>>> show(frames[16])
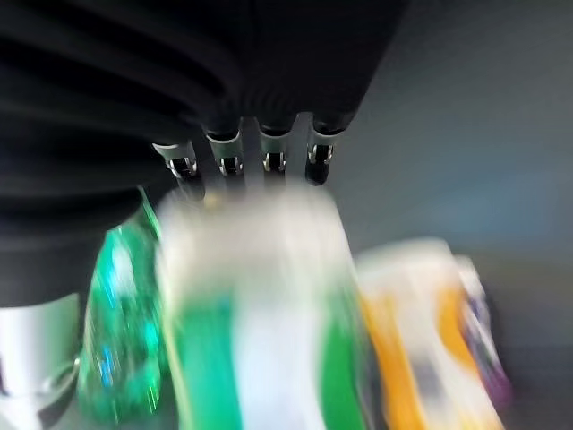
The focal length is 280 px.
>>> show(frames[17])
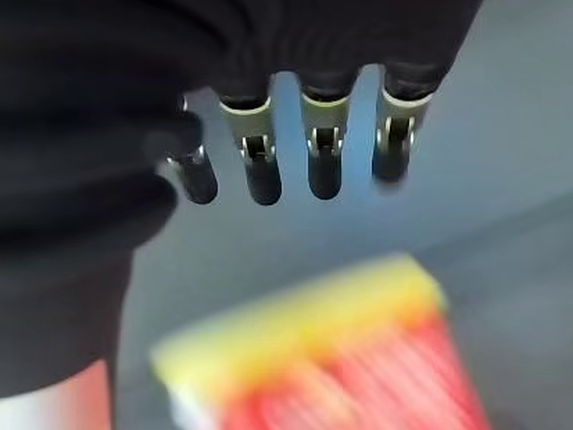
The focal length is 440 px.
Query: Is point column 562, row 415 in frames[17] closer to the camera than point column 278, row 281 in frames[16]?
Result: no
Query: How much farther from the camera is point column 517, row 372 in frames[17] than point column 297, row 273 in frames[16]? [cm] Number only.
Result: 17.1
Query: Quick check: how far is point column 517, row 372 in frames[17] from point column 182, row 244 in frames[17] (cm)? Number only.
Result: 25.8
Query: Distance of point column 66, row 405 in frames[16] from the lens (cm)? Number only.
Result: 15.9
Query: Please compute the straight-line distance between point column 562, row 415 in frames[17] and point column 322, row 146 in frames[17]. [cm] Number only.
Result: 22.0
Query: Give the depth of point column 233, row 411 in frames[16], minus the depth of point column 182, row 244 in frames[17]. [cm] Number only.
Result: -28.9
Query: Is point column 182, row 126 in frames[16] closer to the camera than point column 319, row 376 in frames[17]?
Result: yes
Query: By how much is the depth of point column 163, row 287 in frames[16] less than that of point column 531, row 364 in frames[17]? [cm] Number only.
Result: 16.8
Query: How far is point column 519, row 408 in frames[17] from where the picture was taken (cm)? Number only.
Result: 25.0
